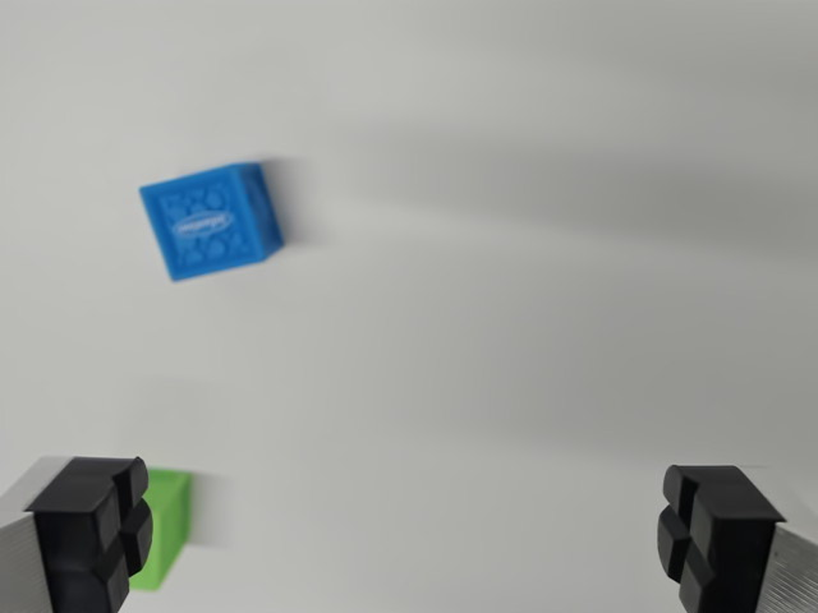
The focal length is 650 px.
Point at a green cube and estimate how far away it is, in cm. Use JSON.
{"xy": [169, 530], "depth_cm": 41.3}
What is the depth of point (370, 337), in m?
0.42
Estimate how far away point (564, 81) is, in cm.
38.0
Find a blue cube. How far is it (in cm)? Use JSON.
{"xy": [211, 220], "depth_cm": 35.2}
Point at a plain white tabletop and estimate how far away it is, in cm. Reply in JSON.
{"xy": [511, 332], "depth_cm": 41.5}
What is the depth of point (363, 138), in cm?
38.9
